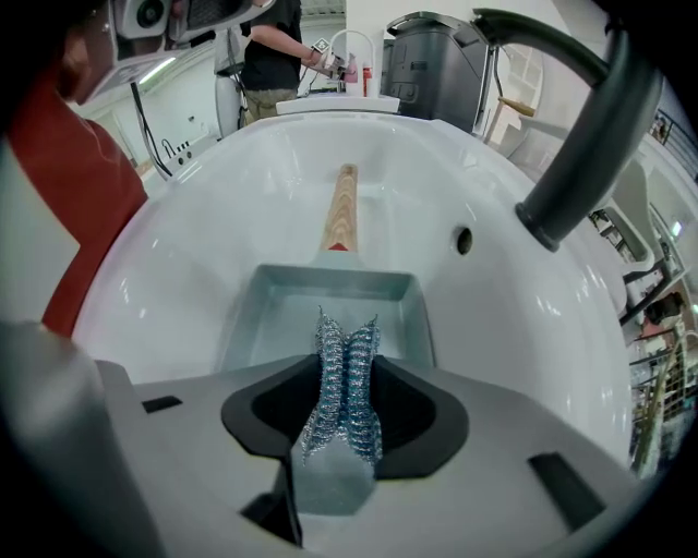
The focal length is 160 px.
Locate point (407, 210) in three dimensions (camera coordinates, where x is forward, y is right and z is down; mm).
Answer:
(198, 75, -88)

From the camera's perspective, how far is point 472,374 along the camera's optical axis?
0.291ft

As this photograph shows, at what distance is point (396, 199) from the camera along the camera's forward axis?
228 millimetres

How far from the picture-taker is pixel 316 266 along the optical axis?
0.157 m

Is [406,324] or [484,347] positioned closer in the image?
[484,347]

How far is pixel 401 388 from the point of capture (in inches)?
2.75

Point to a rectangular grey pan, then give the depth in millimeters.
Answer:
(327, 301), 173 millimeters

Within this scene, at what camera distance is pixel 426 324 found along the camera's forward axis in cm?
13.8

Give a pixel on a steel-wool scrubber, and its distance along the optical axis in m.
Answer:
(346, 381), 0.093 m

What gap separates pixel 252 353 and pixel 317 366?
3.64 inches

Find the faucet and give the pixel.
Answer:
[579, 131]

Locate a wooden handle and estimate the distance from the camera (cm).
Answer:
[341, 207], 17.8 cm

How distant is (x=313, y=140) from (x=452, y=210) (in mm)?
245

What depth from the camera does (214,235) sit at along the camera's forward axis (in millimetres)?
142

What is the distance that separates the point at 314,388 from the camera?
90 millimetres

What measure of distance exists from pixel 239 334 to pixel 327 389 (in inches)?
4.02

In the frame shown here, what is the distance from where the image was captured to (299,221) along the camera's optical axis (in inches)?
8.99

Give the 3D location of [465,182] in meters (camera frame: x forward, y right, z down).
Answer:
(0.111, 0.098, -0.082)

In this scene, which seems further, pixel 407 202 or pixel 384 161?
pixel 384 161

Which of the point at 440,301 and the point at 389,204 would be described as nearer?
the point at 440,301

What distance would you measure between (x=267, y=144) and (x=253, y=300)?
0.242 metres

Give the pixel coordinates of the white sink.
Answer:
(206, 207)
